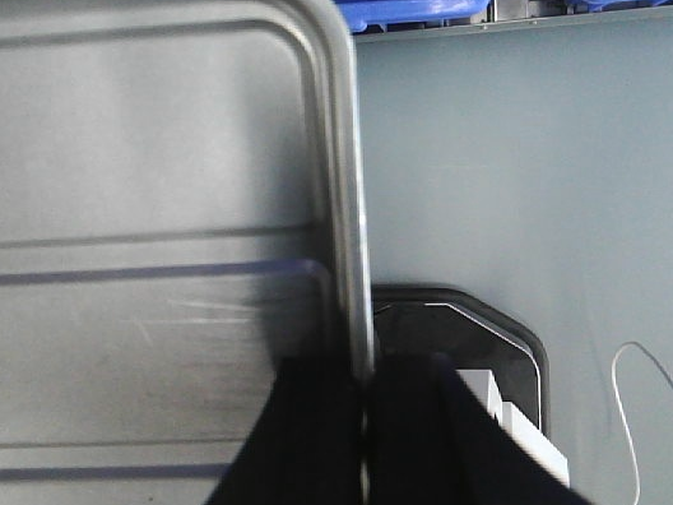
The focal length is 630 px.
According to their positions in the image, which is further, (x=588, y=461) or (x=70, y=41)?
(x=588, y=461)

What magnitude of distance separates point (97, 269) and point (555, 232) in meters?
0.879

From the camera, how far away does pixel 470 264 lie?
983 millimetres

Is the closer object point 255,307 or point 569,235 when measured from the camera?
point 255,307

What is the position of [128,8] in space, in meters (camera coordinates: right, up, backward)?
(-0.037, 0.043, -0.112)

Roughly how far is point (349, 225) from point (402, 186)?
2.980ft

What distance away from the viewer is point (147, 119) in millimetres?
116

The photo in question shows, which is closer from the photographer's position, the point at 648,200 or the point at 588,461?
the point at 648,200

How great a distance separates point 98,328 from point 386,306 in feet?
3.048

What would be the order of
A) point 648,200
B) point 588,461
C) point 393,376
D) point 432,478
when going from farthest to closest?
point 588,461 > point 648,200 > point 393,376 > point 432,478

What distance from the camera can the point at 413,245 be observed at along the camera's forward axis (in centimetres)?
103.4

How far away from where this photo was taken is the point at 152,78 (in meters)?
0.114

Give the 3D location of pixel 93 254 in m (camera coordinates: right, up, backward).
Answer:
(-0.047, 0.000, -0.125)

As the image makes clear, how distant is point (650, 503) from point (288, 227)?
1091 millimetres

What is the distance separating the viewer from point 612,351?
0.910 meters

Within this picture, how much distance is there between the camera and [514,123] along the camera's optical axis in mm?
916

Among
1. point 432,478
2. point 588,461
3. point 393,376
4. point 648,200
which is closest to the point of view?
point 432,478

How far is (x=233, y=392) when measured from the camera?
0.132 meters

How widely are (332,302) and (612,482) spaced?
3.882 feet

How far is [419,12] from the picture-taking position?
0.523 m

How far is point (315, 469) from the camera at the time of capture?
87 millimetres

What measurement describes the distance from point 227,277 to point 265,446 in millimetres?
41

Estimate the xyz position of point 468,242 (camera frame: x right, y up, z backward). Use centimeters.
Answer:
(20.5, 1.5, -97.3)
